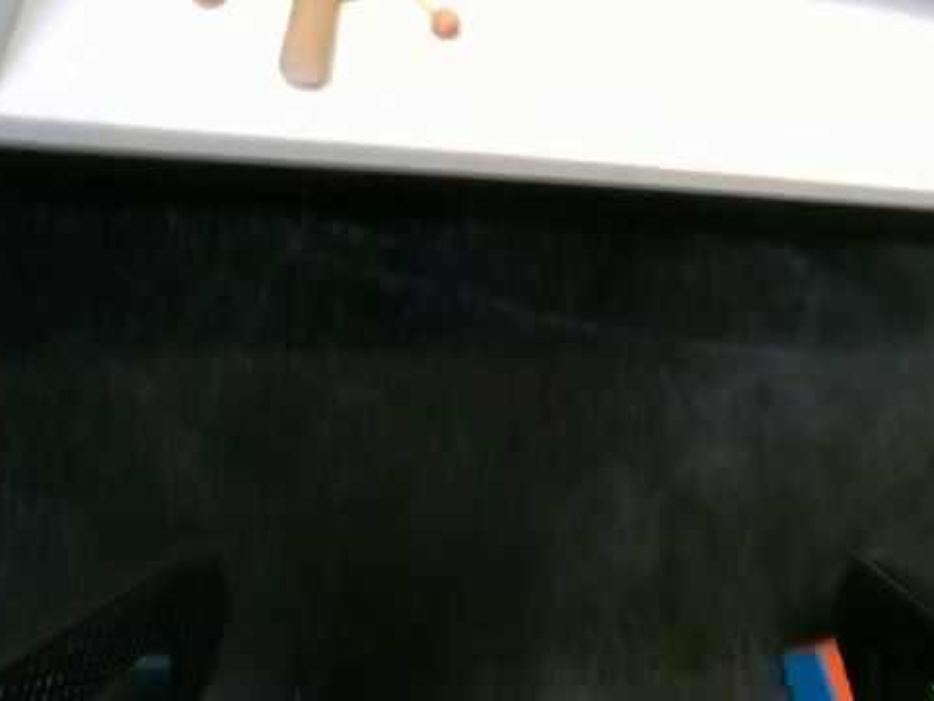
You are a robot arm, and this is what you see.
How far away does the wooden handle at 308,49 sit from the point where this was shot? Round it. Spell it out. twenty-four centimetres
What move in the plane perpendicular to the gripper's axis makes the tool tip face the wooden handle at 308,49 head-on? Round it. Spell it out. nine centimetres to the left, six centimetres up
